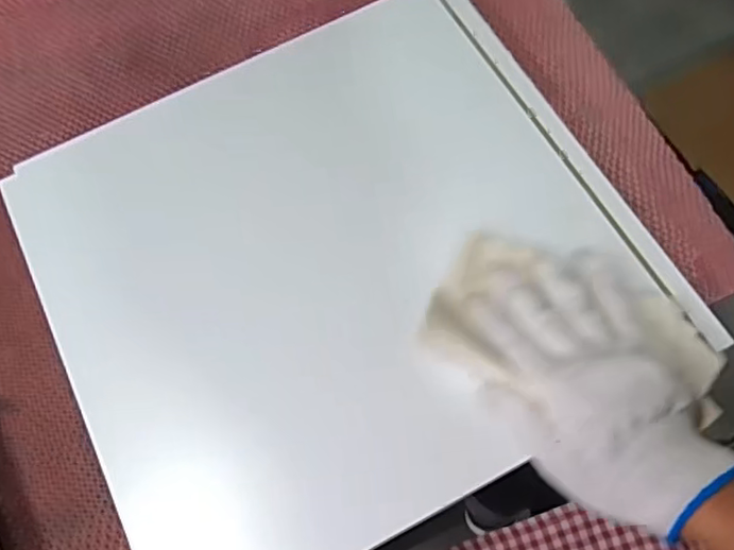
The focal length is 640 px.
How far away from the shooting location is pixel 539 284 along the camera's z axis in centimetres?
40.1

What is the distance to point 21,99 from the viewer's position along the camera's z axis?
608mm

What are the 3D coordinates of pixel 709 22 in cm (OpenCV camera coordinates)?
(72.3, -51.5, 137.3)

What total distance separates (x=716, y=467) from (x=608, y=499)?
2.33 inches

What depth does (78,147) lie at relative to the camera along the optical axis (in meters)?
0.527

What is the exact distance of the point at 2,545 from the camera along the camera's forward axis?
16.02 inches

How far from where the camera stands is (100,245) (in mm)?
495

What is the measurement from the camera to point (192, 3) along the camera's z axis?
630mm

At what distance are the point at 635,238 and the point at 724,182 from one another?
100.6 centimetres

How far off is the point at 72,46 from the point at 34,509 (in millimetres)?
407

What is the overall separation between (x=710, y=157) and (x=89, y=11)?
114.4 centimetres

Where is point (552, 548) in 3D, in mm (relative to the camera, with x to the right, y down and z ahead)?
(136, 200, 430)

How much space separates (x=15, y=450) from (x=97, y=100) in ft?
1.016

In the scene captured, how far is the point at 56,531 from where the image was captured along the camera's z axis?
0.414m

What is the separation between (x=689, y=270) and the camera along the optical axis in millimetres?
439

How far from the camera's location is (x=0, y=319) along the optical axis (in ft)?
1.660

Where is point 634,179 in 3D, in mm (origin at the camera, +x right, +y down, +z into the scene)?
(203, -68, 479)
